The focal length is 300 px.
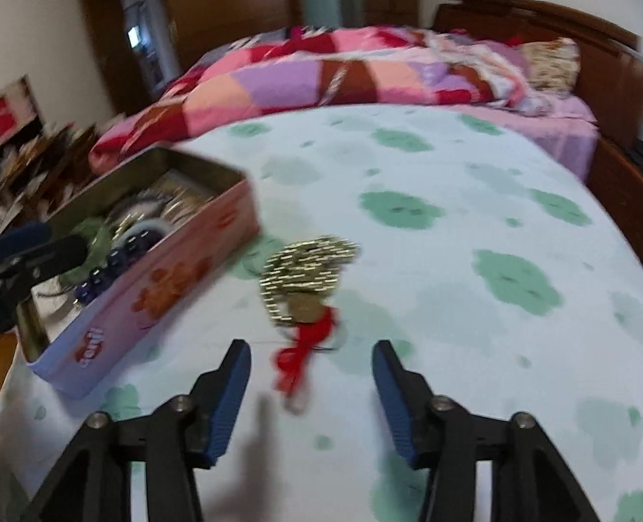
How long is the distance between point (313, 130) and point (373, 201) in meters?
0.151

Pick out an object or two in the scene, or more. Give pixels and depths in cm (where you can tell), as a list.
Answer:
- red tassel (297, 362): 14.4 cm
- gold bead necklace (309, 271)

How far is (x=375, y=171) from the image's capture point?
0.851 ft

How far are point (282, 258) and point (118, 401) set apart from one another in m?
0.140

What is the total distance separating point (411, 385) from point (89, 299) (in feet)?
0.520

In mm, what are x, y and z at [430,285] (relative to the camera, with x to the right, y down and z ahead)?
(68, 14, 174)

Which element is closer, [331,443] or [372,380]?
[331,443]

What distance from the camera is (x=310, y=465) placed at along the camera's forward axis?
4.30 inches

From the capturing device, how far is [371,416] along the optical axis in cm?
12.5

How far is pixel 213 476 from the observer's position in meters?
0.104

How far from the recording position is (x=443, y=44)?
1.077 meters

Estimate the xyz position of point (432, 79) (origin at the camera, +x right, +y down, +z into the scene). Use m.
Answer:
(0.374, -0.602, 0.791)

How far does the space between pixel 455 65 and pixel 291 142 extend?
964 millimetres

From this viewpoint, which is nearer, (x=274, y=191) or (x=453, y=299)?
(x=453, y=299)

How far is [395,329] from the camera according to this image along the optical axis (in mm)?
156

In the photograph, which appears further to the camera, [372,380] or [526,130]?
[526,130]

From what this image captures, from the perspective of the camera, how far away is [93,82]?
188.9cm

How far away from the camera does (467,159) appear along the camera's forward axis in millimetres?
262
